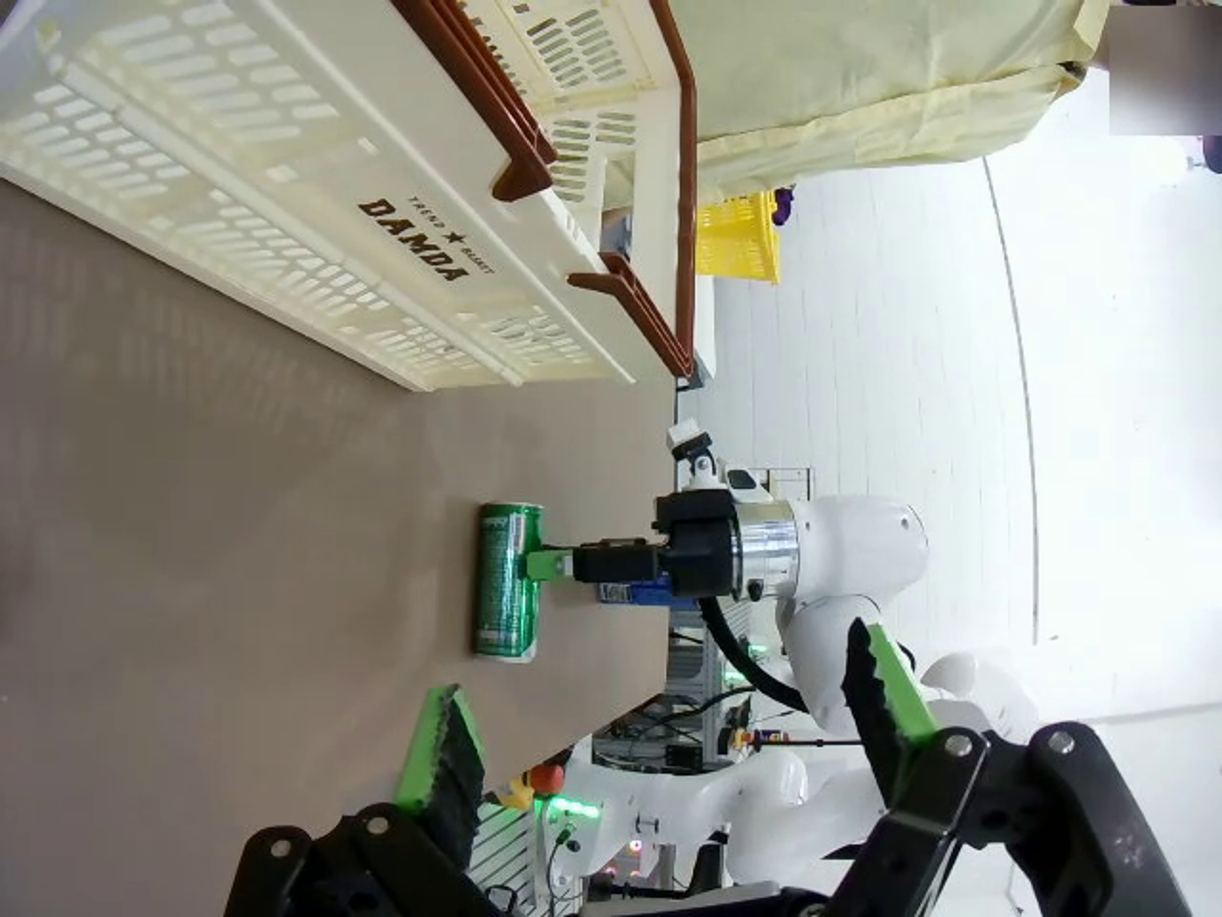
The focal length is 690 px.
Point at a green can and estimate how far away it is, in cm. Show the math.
Pixel: (510, 533)
Endpoints: (504, 659), (512, 503)
Size in pixels = √((512 - 504)² + (659 - 503)²) = 156 px
Actual size ≈ 13.2 cm
Distance = focal length · actual size / size in pixels = 690 · 13.2 / 156 = 58.4 cm
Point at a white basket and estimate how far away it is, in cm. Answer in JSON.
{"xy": [281, 148], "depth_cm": 19.8}
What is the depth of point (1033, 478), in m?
3.704
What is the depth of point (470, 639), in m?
0.562
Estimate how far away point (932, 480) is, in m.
3.993
